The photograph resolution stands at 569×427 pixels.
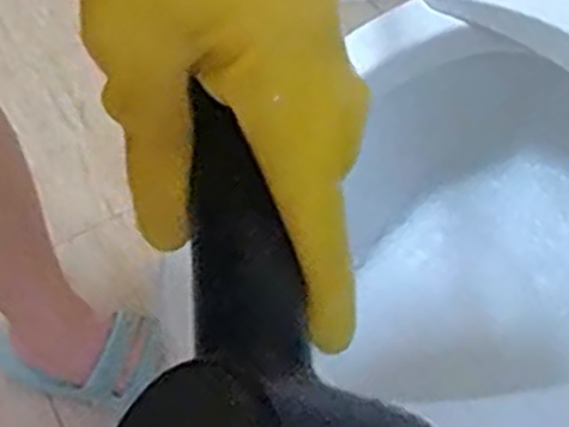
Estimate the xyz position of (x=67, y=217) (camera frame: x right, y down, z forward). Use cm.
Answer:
(-25.4, 0.4, 109.1)

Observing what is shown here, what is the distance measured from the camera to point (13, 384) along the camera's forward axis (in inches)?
38.38

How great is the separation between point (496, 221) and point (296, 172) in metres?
0.52

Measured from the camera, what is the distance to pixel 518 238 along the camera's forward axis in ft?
2.46

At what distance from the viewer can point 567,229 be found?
2.435ft

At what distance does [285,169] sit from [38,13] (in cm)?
116.7

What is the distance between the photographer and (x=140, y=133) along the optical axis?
0.921 feet

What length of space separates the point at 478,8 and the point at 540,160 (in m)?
0.15

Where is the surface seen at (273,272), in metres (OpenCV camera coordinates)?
(-0.003, 0.017, 0.269)

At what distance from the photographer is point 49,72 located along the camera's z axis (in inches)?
48.39

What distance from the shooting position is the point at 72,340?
0.89 m

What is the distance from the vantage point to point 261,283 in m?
0.27

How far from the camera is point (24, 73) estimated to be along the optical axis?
121.7cm

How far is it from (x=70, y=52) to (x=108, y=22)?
1034mm

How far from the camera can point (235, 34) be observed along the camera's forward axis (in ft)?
0.88

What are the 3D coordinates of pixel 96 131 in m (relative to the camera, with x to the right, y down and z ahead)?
(-0.238, -0.105, 1.173)
